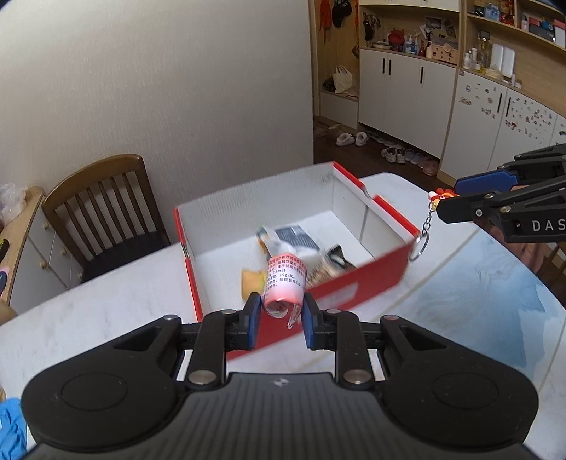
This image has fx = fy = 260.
1. depth check: pixel (449, 165) beyond pixel (120, 316)?
yep
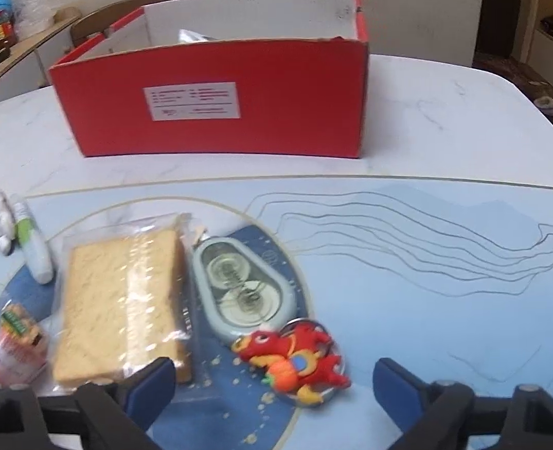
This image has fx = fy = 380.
2. depth check: pixel (191, 323) beyond pixel (399, 257)?
nope
